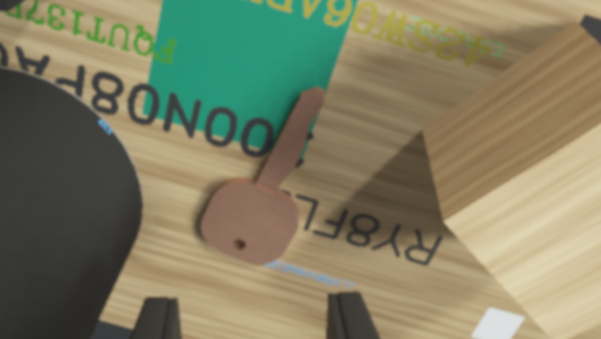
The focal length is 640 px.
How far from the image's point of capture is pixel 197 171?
0.591 feet

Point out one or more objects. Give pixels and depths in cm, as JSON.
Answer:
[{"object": "key", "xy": [263, 196], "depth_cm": 17.9}, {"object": "cube", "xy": [577, 188], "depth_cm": 12.7}]

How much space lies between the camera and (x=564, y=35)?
153mm

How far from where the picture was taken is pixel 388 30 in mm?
157

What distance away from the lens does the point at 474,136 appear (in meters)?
0.15

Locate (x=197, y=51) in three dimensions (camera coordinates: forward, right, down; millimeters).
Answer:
(163, -26, -30)

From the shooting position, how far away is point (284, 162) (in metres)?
0.17

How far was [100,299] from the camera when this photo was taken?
0.488ft

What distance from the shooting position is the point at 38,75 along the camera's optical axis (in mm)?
164

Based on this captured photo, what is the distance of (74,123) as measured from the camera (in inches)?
6.19
